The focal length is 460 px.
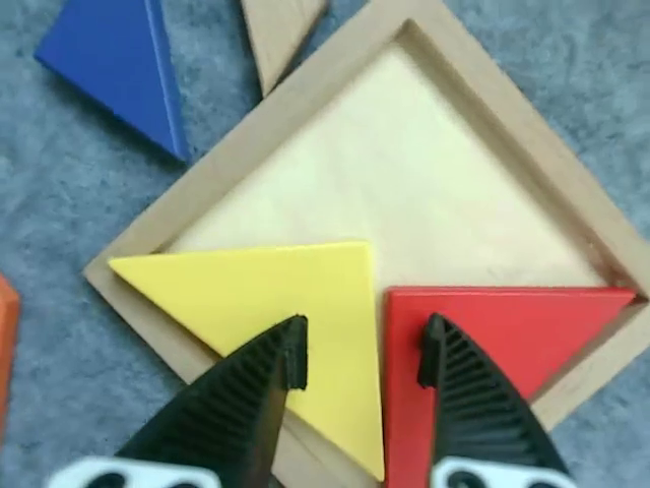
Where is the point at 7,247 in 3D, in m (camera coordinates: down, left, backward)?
(0.001, 0.094, -0.131)

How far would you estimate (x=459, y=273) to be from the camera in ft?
0.431

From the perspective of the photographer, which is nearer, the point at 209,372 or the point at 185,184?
the point at 209,372

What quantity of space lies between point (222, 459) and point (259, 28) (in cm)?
10.1

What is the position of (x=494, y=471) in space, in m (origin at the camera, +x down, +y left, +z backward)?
(0.036, -0.025, -0.074)

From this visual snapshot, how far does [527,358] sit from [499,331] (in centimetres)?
1.2

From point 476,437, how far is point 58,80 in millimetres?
138

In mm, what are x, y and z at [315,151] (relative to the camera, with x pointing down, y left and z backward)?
(-25, 6, -126)

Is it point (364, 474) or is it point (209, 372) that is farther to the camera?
point (364, 474)

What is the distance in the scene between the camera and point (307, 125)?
0.126 meters

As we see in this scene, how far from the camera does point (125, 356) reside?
13.4cm

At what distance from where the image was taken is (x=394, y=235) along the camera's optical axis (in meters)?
0.130

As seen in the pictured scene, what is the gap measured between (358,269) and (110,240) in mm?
71

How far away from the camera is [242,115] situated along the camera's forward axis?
130 mm

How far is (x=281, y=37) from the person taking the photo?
119 millimetres

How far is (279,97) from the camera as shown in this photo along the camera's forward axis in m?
0.121

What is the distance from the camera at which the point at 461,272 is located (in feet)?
0.431

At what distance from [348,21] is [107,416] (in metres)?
0.130

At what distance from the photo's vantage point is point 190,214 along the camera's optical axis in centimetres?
12.3

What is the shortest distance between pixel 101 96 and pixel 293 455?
4.35 inches
